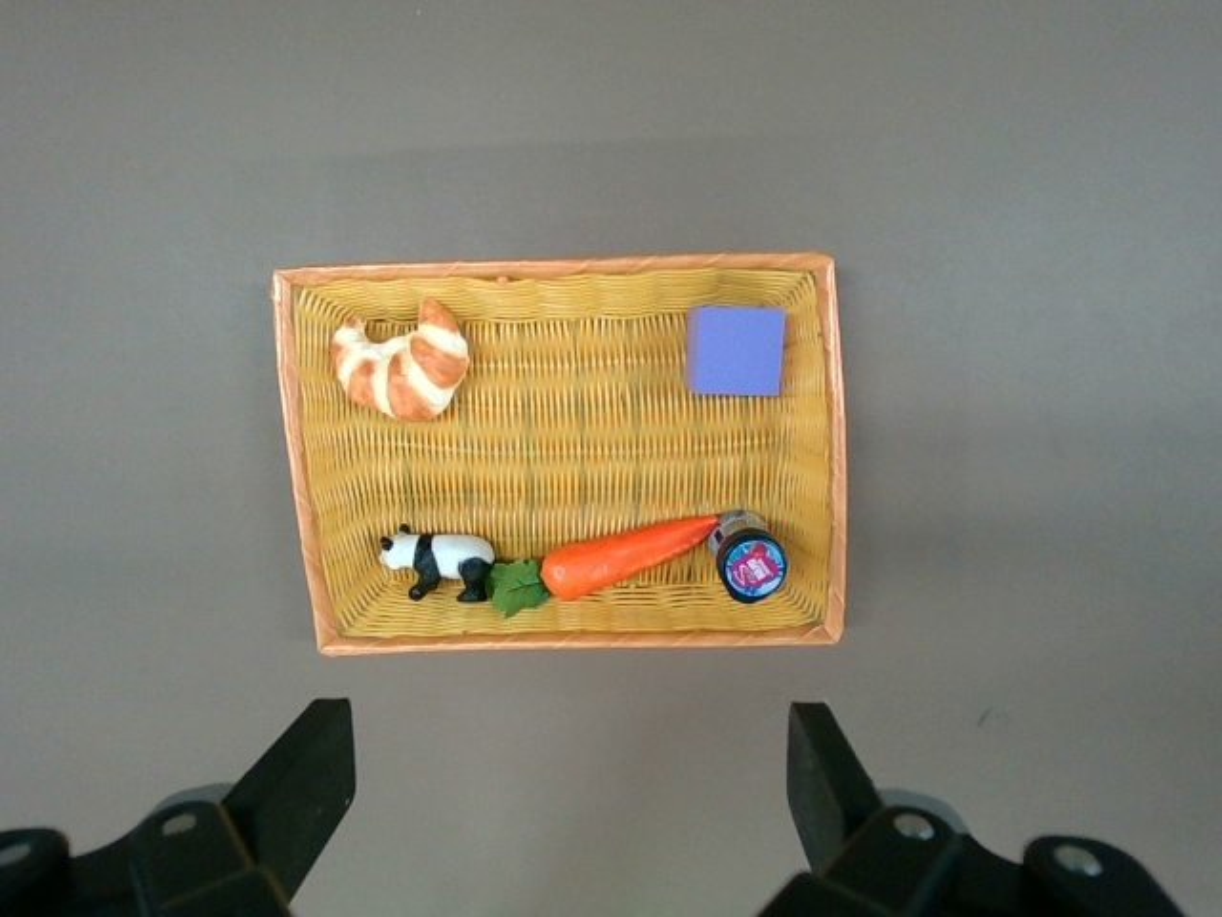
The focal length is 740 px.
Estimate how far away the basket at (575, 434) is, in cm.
53.2
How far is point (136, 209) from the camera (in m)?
0.567
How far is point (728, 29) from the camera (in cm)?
54.9
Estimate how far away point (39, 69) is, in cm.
55.4
